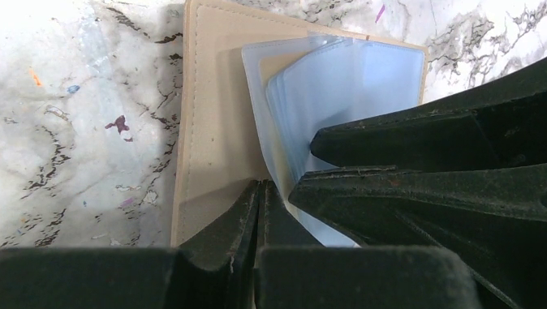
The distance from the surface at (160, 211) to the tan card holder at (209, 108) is four centimetres.
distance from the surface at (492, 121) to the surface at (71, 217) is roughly fourteen centimetres
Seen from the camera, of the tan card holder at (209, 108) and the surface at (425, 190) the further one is the tan card holder at (209, 108).
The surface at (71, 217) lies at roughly eleven centimetres from the camera.
